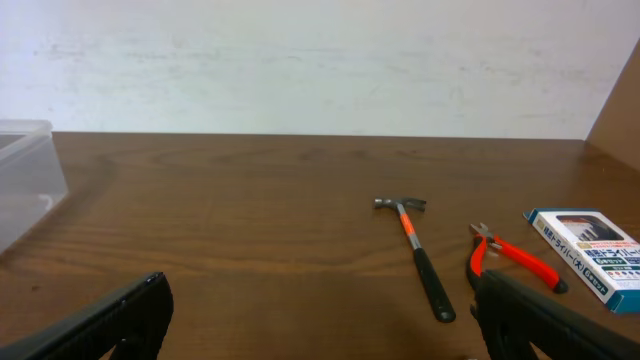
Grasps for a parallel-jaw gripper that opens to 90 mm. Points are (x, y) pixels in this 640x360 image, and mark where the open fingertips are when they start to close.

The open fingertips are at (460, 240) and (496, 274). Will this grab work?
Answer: Yes

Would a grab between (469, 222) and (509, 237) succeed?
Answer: No

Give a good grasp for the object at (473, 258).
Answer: [[457, 243], [501, 262]]

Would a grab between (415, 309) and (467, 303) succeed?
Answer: No

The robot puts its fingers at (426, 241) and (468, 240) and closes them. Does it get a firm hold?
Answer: No

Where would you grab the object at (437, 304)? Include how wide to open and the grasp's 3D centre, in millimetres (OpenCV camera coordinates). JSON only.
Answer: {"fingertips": [[401, 249], [429, 249]], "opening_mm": 31, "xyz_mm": [107, 77, 353]}

